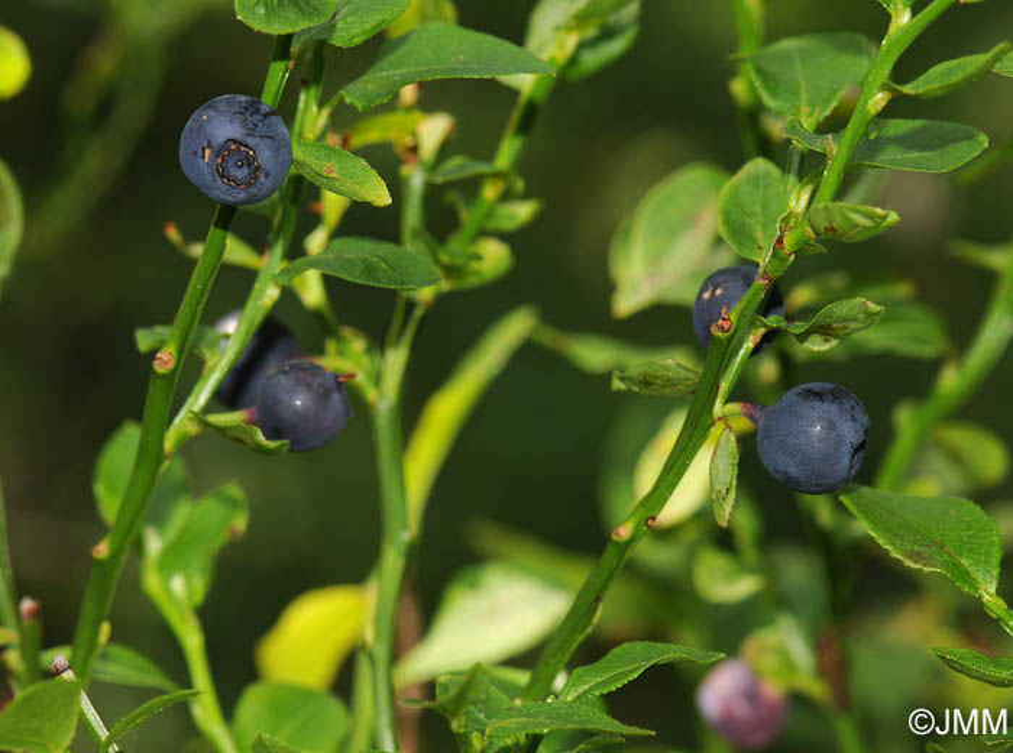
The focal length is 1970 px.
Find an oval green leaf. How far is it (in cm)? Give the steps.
Pixel: (439, 62)
Endpoints: (342, 90), (550, 65)
Span in pixels = √((550 - 342)² + (90 - 65)²) = 209 px
Actual span ≈ 1.4 cm
Depth = focal length × actual span / span in pixels = 1970 × 1.4 / 209 = 13.2 cm
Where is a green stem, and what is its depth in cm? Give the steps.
Pixel: (159, 417)
Endpoints: (81, 678), (285, 35)
Span in pixels = √((285 - 81)² + (678 - 35)²) = 675 px
Actual span ≈ 4.5 cm
Depth = focal length × actual span / span in pixels = 1970 × 4.5 / 675 = 13.1 cm
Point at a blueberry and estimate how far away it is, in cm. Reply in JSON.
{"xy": [236, 149], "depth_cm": 12.2}
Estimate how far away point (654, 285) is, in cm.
18.3
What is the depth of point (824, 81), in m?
0.142
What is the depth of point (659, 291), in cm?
18.1
